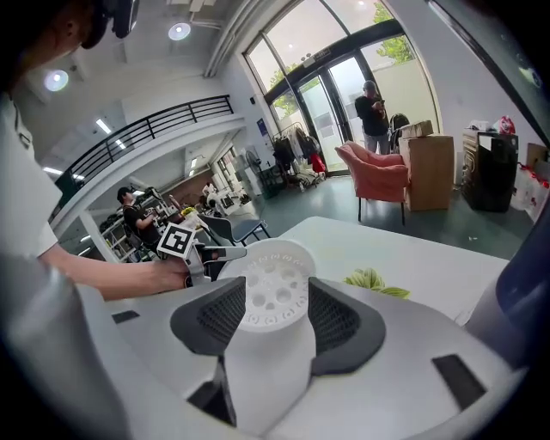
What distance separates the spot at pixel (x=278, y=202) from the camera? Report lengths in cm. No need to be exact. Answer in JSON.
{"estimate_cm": 296}
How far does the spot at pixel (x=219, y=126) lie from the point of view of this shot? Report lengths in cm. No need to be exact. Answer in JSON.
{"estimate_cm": 312}
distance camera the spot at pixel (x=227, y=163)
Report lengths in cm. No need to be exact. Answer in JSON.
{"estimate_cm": 502}
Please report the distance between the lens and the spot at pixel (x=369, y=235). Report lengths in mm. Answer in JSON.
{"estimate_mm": 275}
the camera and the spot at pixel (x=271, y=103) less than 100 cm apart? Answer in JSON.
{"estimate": false}
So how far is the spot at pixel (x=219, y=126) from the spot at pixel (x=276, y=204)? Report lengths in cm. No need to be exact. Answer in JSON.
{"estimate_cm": 281}
